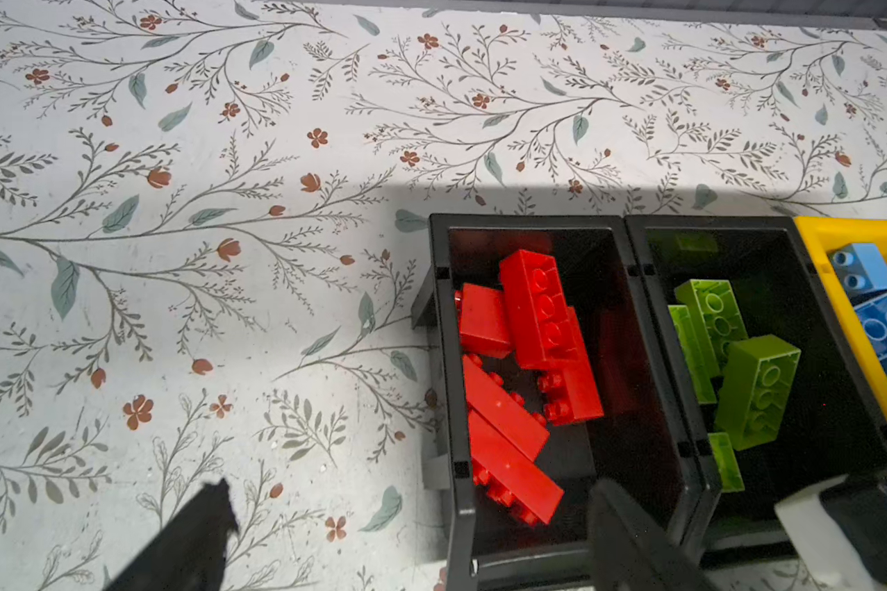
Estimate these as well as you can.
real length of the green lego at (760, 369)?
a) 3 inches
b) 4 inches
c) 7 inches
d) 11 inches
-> a
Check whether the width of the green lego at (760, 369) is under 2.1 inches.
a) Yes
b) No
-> a
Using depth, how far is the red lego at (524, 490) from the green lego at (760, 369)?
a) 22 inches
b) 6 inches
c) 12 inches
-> b
